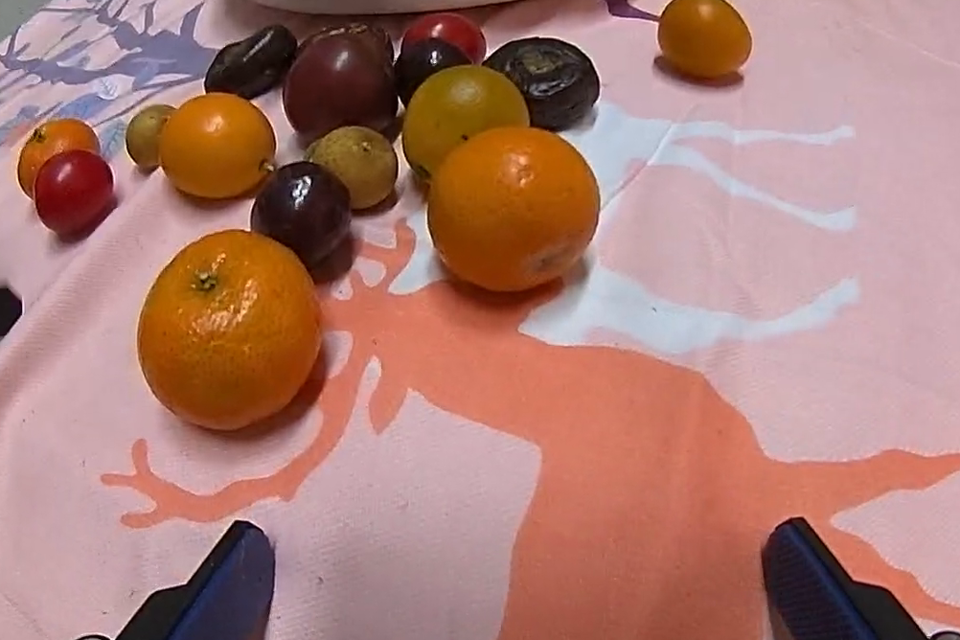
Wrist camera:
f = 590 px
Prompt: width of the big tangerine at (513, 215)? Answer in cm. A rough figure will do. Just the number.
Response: 4

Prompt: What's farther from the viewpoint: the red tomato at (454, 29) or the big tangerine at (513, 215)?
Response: red tomato

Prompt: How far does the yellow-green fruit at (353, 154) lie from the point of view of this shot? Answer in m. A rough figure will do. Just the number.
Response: 0.15

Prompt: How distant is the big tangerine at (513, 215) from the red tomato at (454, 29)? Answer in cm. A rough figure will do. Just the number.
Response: 11

